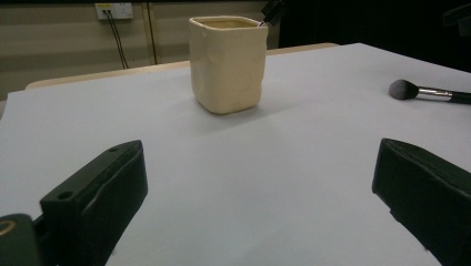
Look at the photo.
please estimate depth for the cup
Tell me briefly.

The cup sits about 27.6 cm away.

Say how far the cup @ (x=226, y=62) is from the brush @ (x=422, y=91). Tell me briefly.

32.6 cm

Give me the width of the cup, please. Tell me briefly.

That'd be about 9.6 cm.

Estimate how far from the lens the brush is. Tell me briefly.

Somewhere near 38.1 cm.

